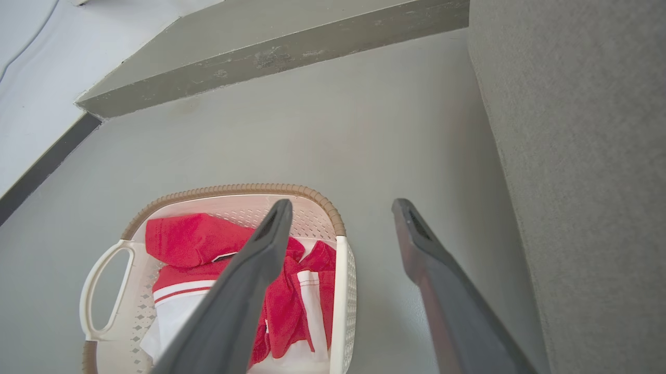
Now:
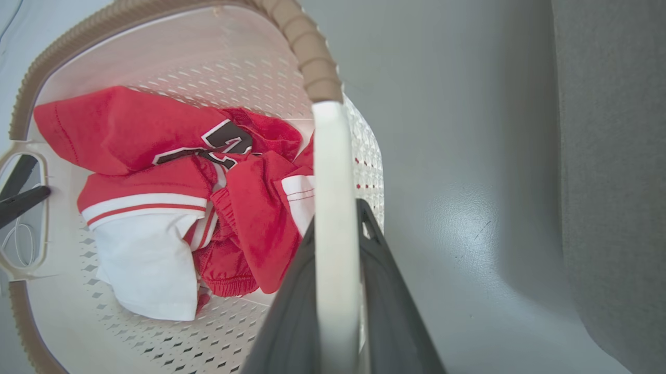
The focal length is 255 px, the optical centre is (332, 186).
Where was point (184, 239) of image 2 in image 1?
out of view
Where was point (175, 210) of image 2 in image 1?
out of view
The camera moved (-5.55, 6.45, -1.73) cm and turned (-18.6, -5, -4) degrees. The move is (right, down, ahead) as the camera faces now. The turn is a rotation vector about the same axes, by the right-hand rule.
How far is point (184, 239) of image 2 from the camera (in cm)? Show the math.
Match in image 1: out of view, so can't triangulate
Estimated depth ≈ 19.2 cm
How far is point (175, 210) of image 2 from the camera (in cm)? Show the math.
Match in image 1: out of view, so can't triangulate
Estimated depth ≈ 18.0 cm
